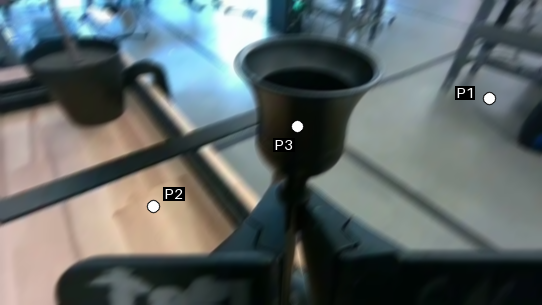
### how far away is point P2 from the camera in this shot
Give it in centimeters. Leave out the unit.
30.7

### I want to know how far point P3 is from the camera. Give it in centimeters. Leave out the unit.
7.5

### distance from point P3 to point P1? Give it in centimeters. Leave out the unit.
292.9

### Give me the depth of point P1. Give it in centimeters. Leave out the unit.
231.5

